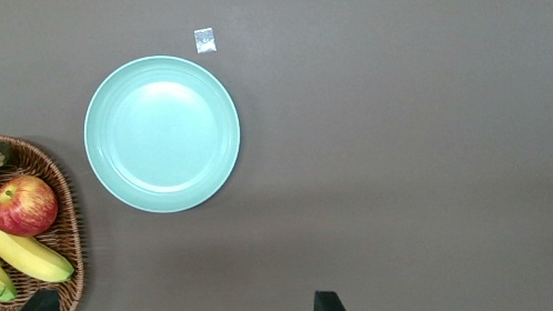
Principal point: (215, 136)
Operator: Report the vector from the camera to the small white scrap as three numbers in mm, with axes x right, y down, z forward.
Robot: (-15, -129, 555)
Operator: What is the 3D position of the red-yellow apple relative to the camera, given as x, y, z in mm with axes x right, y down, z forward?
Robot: (-229, 87, 513)
